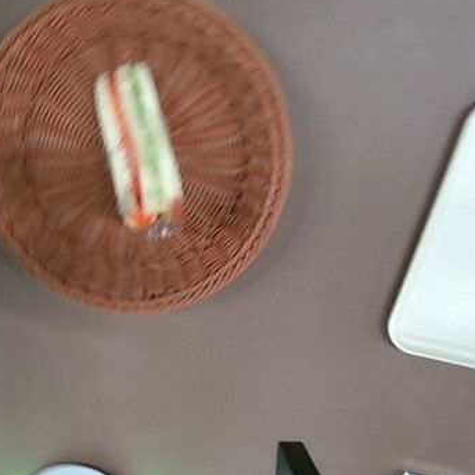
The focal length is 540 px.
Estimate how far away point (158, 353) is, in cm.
60.9
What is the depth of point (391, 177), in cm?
51.2
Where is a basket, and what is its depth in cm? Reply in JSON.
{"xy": [28, 229], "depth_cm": 53.7}
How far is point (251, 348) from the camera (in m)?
0.593
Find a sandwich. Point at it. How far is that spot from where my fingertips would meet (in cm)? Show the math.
Where the fingertips would meet: at (123, 449), depth ≈ 16.3 cm
Sandwich: at (139, 146), depth ≈ 43.5 cm
Ahead = object depth - fingertip depth = 43.5 - 16.3 = 27.2 cm
Right of the fingertips ≈ -0.7 cm
Down from the fingertips ≈ -15.9 cm
Distance = sqrt(ahead^2 + right^2 + down^2) = sqrt(27.2^2 + (-0.7)^2 + (-15.9)^2) = 31.5 cm
